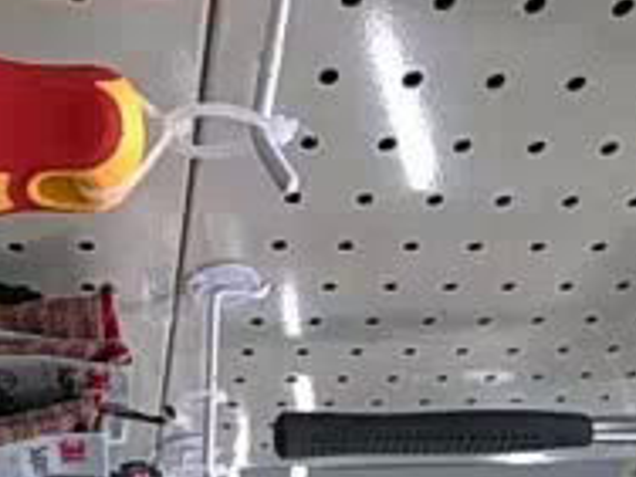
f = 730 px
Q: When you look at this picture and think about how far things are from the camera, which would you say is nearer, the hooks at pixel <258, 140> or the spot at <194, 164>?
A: hooks at pixel <258, 140>
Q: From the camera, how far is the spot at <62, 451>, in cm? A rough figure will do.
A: 25
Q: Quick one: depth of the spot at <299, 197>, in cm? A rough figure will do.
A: 30
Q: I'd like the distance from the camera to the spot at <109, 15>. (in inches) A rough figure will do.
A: 9
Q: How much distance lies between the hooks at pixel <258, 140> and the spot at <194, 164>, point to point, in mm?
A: 134
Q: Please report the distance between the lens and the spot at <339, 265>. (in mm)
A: 339
